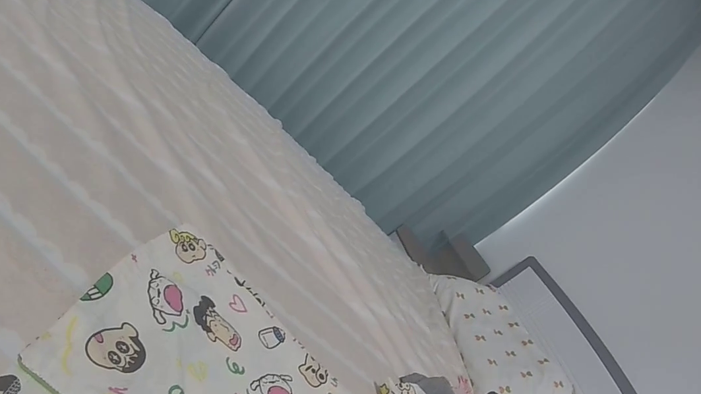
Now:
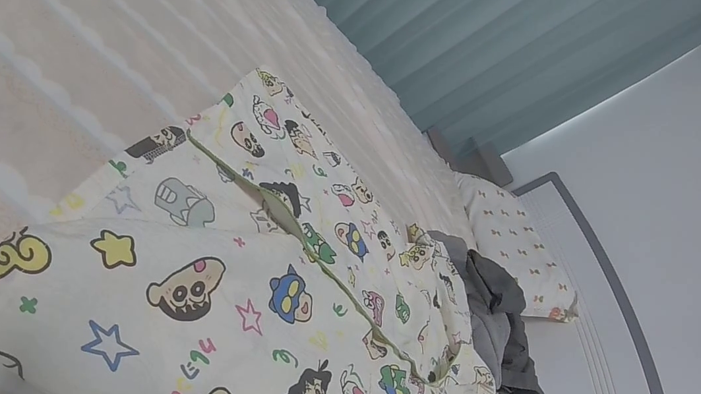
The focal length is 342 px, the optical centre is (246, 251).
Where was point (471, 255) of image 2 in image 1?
out of view
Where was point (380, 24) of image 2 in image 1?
[341, 129]
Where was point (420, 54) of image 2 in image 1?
[382, 156]
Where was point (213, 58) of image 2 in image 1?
[104, 238]
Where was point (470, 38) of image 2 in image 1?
[431, 134]
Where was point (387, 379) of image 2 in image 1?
out of view
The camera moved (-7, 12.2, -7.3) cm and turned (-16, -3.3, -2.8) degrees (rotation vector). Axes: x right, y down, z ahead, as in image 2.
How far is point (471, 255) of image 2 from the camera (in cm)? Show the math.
Match in image 1: out of view, so can't triangulate
Depth by eye: about 58.1 cm
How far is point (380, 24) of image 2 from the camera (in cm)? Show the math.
Match in image 1: (341, 129)
Lens distortion: too large to triangulate
Depth by eye: about 126.6 cm
